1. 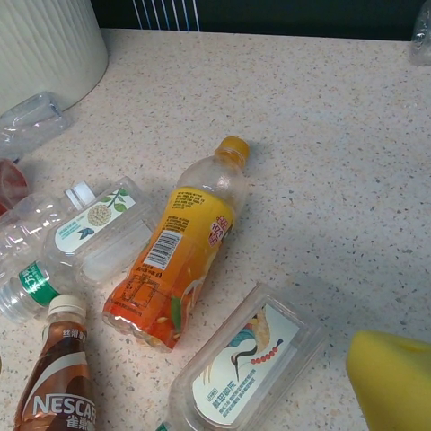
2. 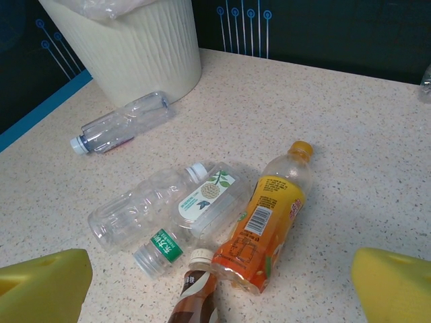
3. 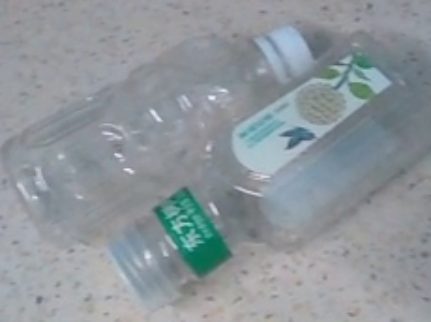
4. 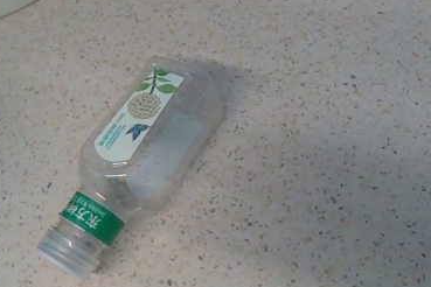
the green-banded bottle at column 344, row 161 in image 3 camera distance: 330 millimeters
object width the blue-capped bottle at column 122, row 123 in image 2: 57 millimeters
